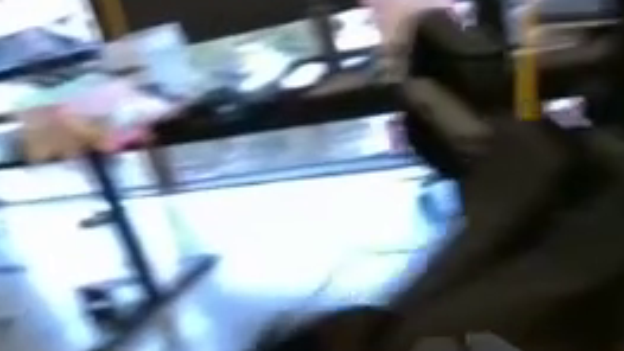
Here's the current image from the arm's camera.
Determine whether the point at (x=8, y=288) or the point at (x=546, y=333) is closer to the camera. -> point at (x=546, y=333)
Which sits closer to the camera, the point at (x=316, y=209) or the point at (x=276, y=62), in this frame? -> point at (x=276, y=62)
How far is the point at (x=546, y=333) from the point at (x=316, y=209) (feet)? Roughly is fine. Just the number. -> 12
Given 20 feet, is the point at (x=376, y=138) nearer the camera than that? (yes/no) -> yes
what is distance between the point at (x=8, y=288) and the point at (x=88, y=231)
Report lengths in feet. Roughly is fine. Just the number. -> 2
